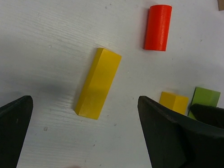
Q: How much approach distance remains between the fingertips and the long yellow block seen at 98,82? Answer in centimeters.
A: 4.0 centimeters
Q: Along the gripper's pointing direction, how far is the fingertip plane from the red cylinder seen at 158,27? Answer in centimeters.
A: 9.6 centimeters
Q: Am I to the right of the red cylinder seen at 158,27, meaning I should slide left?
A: nope
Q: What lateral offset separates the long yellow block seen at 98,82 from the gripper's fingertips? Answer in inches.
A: 0.6 inches right
